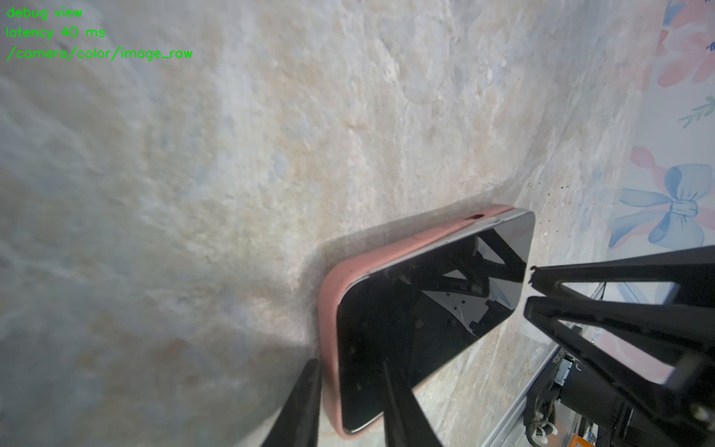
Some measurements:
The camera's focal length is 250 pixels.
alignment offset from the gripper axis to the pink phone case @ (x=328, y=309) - Left by 0.3 inches and up by 1.1 inches
